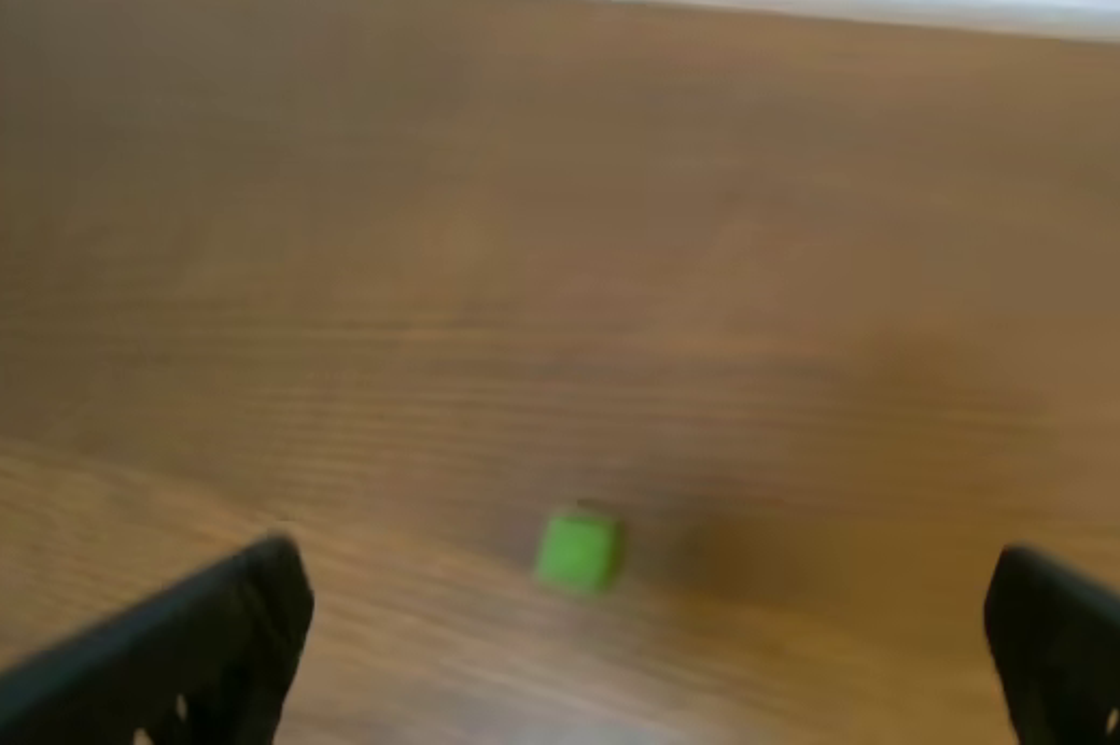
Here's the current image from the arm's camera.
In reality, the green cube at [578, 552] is 3.6cm wide.
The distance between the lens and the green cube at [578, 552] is 30.5cm.
